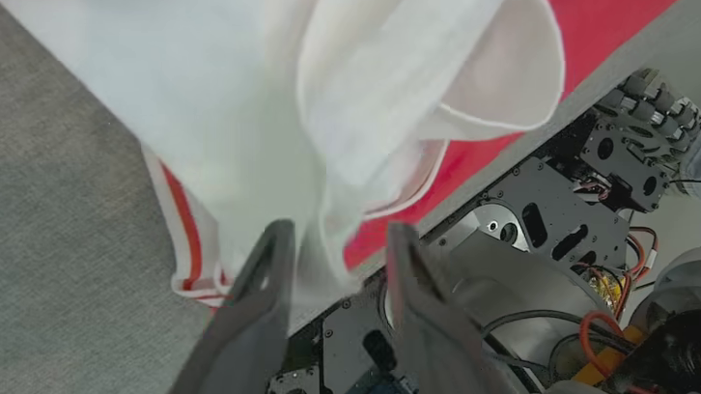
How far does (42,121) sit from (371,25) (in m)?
0.10

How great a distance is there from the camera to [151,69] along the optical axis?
115mm

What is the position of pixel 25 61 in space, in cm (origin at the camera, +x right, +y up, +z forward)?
(-8.9, 3.7, 12.3)

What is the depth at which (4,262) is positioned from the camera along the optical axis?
0.14 m

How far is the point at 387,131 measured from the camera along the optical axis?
0.354ft

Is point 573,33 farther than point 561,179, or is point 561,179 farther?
point 561,179

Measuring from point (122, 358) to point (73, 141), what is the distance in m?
0.09

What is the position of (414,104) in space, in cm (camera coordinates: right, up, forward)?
(1.5, 2.1, 10.9)

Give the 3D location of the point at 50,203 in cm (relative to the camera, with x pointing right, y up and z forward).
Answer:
(-9.2, -0.2, 13.9)

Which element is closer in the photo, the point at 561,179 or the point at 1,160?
the point at 1,160

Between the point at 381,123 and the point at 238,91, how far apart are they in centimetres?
3.9

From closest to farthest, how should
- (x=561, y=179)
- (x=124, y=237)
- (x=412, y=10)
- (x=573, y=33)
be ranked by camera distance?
(x=412, y=10) < (x=124, y=237) < (x=573, y=33) < (x=561, y=179)

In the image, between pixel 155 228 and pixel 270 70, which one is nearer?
pixel 270 70

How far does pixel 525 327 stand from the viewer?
1.207 feet

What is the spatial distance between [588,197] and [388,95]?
0.50 m

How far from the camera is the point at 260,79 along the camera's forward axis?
118mm

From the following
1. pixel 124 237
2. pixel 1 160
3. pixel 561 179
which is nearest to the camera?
pixel 1 160

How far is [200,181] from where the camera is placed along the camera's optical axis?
4.99 inches

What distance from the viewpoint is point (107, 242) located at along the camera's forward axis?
0.15 meters

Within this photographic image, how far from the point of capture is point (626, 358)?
31.0 cm

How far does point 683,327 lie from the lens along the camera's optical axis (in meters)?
0.29

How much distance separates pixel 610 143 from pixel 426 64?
467 mm

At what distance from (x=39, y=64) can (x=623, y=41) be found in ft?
0.79
